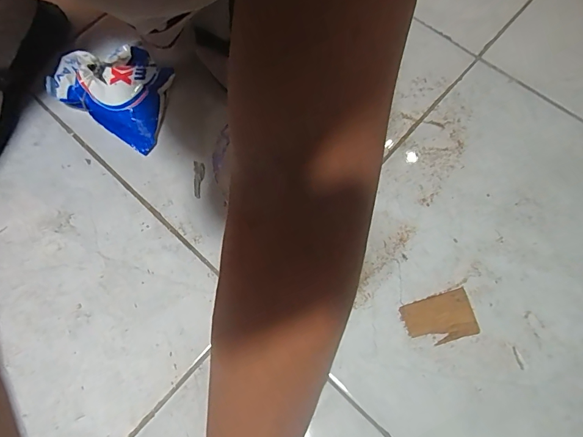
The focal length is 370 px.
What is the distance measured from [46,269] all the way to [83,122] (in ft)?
0.56

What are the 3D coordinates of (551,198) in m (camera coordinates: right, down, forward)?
(0.267, -0.021, 0.382)

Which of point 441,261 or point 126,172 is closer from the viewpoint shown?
point 441,261

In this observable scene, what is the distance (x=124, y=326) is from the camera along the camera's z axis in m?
0.36

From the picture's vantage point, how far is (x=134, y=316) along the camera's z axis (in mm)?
365

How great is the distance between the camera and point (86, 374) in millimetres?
349

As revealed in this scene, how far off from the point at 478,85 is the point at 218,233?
0.35 m

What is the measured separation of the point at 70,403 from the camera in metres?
0.34

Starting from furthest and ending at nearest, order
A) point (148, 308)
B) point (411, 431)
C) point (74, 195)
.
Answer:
point (74, 195) > point (148, 308) > point (411, 431)

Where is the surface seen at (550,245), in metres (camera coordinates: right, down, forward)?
(0.256, 0.026, 0.368)

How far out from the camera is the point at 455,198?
39.1cm

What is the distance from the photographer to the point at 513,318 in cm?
35.1

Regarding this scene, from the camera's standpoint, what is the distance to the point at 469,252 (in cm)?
37.3

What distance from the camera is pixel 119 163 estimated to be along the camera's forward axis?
0.42 meters

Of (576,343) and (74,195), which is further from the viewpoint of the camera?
(74,195)

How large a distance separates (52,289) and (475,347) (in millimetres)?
411

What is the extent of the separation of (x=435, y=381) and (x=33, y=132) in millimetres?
501

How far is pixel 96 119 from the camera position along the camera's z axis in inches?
16.30

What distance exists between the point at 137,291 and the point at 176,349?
0.230ft

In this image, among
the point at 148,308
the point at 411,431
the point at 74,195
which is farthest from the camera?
the point at 74,195

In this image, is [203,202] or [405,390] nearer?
[405,390]

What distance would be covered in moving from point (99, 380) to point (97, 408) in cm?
2.3

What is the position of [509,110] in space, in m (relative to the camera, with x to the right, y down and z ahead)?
(0.253, -0.126, 0.431)
